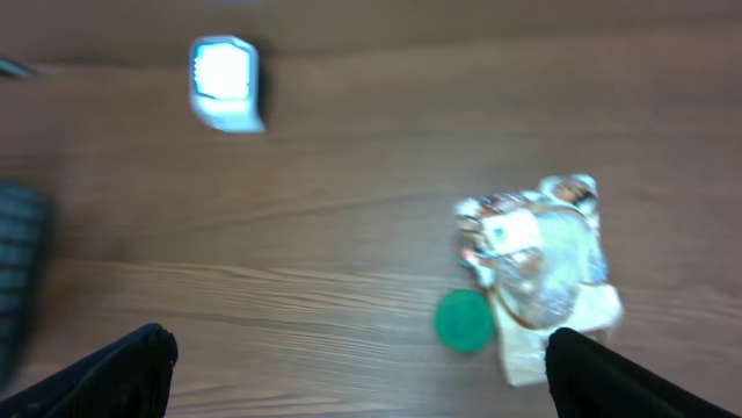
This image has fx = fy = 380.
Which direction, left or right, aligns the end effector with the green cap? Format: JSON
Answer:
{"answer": "right"}
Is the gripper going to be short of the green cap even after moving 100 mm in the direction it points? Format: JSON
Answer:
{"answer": true}
